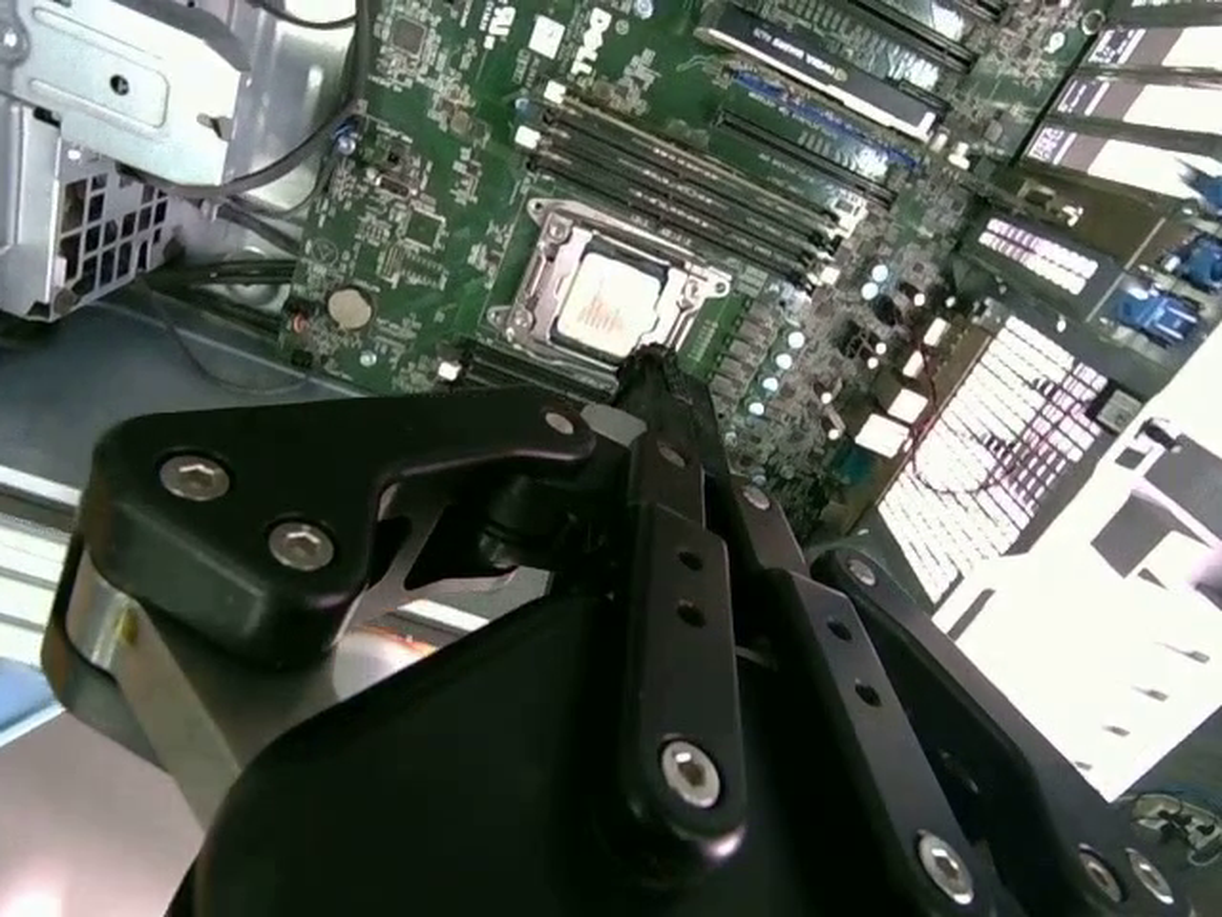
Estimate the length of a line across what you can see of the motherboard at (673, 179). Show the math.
Actual size ~ 27.8 cm
Endpoints: (371, 80), (946, 269)
Size in pixels = sqrt((946 - 371)**2 + (269 - 80)**2) = 605 px
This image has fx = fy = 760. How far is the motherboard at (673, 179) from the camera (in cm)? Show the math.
Depth = focal length * actual size / size in pixels = 760 * 27.8 / 605 = 34.9 cm
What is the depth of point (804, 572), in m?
0.114
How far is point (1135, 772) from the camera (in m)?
0.575
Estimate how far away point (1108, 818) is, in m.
0.087
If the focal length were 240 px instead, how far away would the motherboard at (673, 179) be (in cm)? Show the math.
Depth = focal length * actual size / size in pixels = 240 * 27.8 / 605 = 11.0 cm
